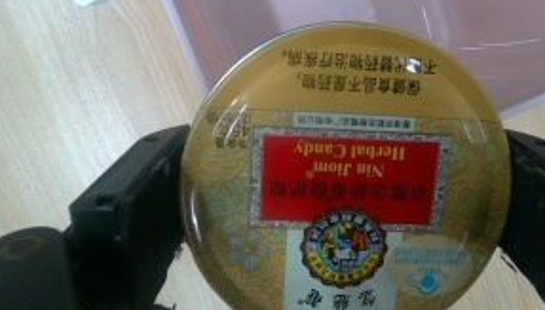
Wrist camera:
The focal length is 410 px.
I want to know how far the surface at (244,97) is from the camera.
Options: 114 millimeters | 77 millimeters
77 millimeters

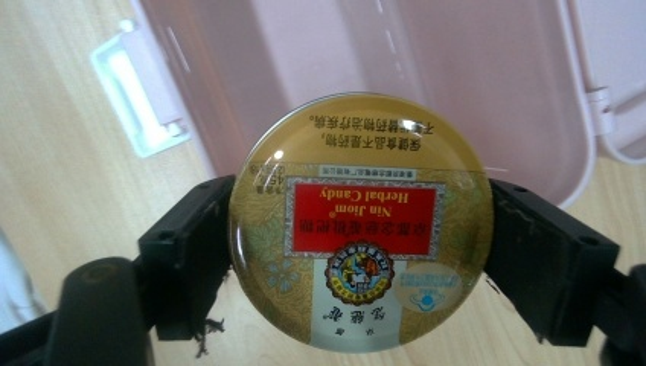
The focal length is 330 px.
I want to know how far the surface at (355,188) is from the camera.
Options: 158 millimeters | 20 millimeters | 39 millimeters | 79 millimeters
79 millimeters

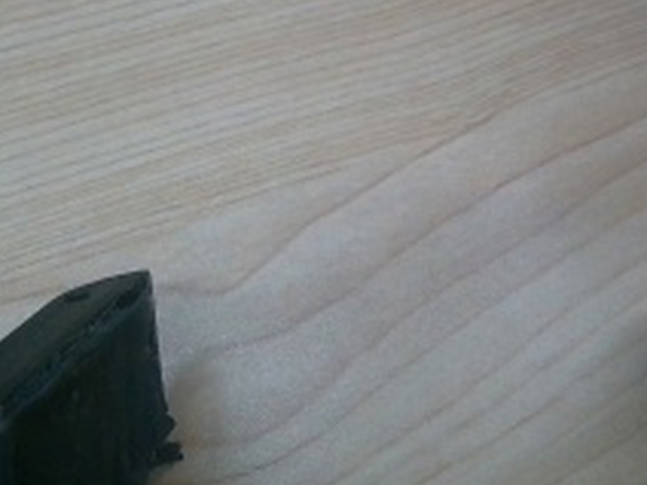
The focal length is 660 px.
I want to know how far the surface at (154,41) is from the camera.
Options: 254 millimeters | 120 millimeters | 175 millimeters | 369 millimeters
175 millimeters

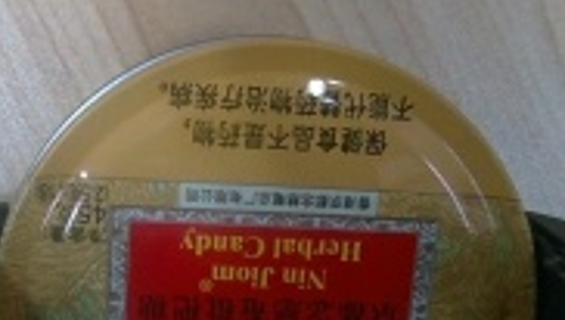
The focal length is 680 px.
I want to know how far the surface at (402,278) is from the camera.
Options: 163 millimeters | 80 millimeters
80 millimeters

